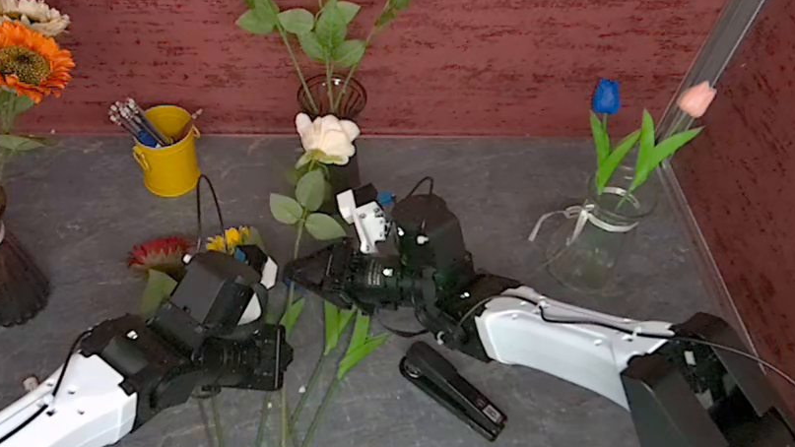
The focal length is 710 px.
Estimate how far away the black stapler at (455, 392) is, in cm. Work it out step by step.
Opposite edges: (407, 352), (503, 433)
Actual span ~ 15.2 cm
Span in the image = sqrt((503 - 407)**2 + (433 - 352)**2) = 126 px
Distance from the camera = focal length * actual span / span in the image = 710 * 15.2 / 126 = 85.7 cm
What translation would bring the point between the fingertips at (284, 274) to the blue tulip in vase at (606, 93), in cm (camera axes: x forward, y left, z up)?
2.6, -40.1, 22.4
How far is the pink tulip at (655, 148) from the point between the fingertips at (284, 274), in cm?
50.6
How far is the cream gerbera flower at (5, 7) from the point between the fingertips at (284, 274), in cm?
44.1
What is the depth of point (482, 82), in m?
1.182
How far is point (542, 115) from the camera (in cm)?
124.5
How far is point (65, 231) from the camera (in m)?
1.111
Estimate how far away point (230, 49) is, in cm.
113.0
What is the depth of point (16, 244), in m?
0.940
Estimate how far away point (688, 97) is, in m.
0.874
